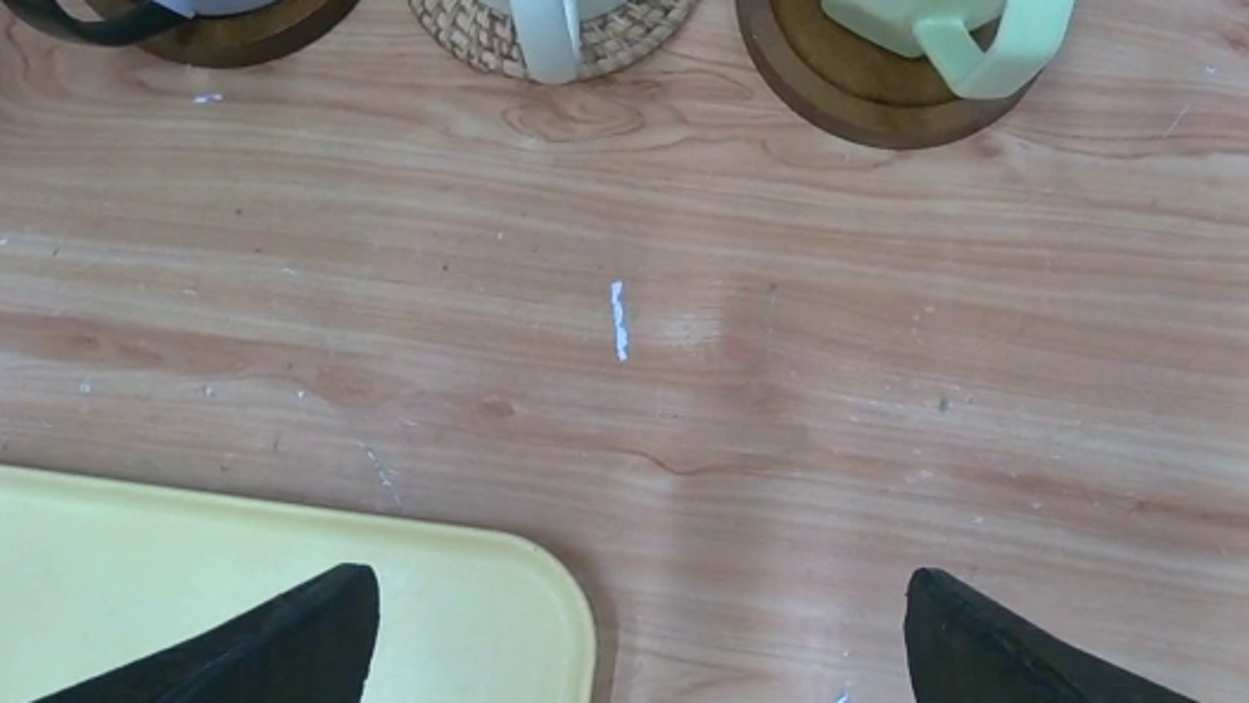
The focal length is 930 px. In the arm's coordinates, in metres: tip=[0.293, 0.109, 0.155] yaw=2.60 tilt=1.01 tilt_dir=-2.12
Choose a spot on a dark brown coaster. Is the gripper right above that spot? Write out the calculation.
Dark brown coaster: at (305, 15)
Spot straight below the gripper: (644, 597)
Error right in the picture ≈ -0.111 m
Error up in the picture ≈ 0.185 m
Picture right, in the arm's axes = (cos(yaw), sin(yaw)) = (cos(2.60), sin(2.60)) = (-0.857, 0.516)
Picture up, in the arm's axes = (-sin(yaw), cos(yaw)) = (-0.516, -0.857)
Move = error right * picture right + error up * picture up = -0.111 * (-0.857, 0.516) + 0.185 * (-0.516, -0.857) = (0.000, -0.216) m
Target = tip + move = (0.293, 0.109) + (0.000, -0.216) = (0.293, -0.107) m
Length of the move = sqrt(0.000^2 + (-0.216)^2) = 0.216 m
Lined up (within 0.02 m)? 0.216 >= 0.02, so no
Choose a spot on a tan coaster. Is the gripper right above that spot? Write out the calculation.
Tan coaster: at (649, 27)
Spot straight below the gripper: (644, 597)
Error right in the picture ≈ 0.000 m
Error up in the picture ≈ 0.186 m
Picture right, in the arm's axes = (cos(yaw), sin(yaw)) = (cos(2.60), sin(2.60)) = (-0.857, 0.516)
Picture up, in the arm's axes = (-sin(yaw), cos(yaw)) = (-0.516, -0.857)
Move = error right * picture right + error up * picture up = 0.000 * (-0.857, 0.516) + 0.186 * (-0.516, -0.857) = (-0.096, -0.159) m
Target = tip + move = (0.293, 0.109) + (-0.096, -0.159) = (0.197, -0.050) m
Length of the move = sqrt((-0.096)^2 + (-0.159)^2) = 0.186 m
Lined up (within 0.02 m)? 0.186 >= 0.02, so no
